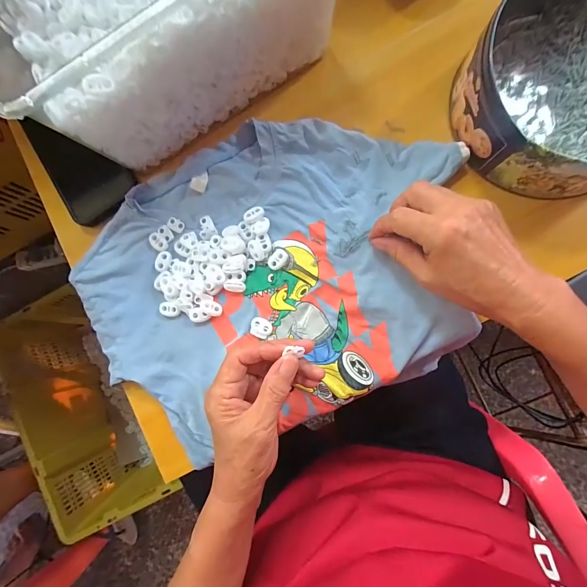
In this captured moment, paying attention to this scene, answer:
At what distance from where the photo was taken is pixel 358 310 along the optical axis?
0.308 meters

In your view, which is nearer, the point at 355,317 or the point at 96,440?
the point at 355,317

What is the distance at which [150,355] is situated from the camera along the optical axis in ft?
1.069

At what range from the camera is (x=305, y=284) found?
320 millimetres

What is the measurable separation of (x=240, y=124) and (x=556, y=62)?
318 mm

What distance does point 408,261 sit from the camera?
10.92 inches

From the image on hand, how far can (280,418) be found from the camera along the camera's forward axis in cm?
31.0

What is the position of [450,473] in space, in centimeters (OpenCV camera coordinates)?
(16.6, 19.1, 32.9)

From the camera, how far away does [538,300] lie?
0.226m

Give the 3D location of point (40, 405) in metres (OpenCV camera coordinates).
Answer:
(-0.544, 0.241, 0.670)

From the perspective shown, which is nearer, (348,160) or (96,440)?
(348,160)

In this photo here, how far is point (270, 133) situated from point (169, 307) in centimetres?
21.0

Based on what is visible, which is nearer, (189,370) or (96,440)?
(189,370)

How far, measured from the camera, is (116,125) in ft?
0.859

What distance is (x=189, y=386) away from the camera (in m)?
0.326

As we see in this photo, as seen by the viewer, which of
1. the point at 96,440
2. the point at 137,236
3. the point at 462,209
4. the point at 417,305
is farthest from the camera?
the point at 96,440

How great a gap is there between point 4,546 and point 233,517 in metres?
1.104

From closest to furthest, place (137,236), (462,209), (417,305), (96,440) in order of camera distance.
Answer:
(462,209)
(417,305)
(137,236)
(96,440)

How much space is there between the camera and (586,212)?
299 mm

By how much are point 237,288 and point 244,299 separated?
0.050ft

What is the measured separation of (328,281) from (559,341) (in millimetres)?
186

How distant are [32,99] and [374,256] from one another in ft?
0.945

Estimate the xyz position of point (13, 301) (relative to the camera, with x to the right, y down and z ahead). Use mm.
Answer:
(-947, 27, 1052)
